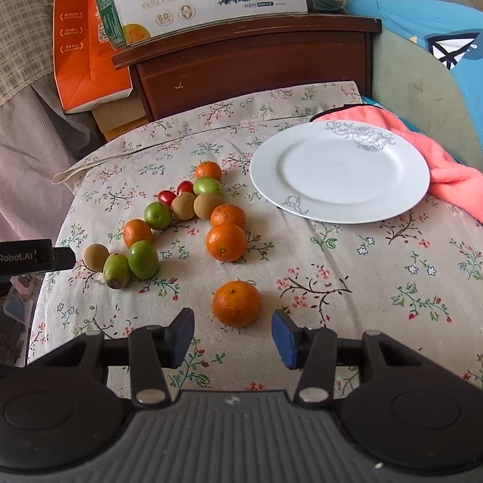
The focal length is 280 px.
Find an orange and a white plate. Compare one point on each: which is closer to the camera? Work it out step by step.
Orange: at (236, 301), depth ≈ 18.2 cm
White plate: at (331, 171), depth ≈ 28.5 cm
Comparison: 18.2 < 28.5
Answer: orange
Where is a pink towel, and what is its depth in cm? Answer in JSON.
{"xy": [463, 187], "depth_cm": 21.2}
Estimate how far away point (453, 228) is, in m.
0.211
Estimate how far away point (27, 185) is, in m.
0.501
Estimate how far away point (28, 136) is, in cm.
44.8
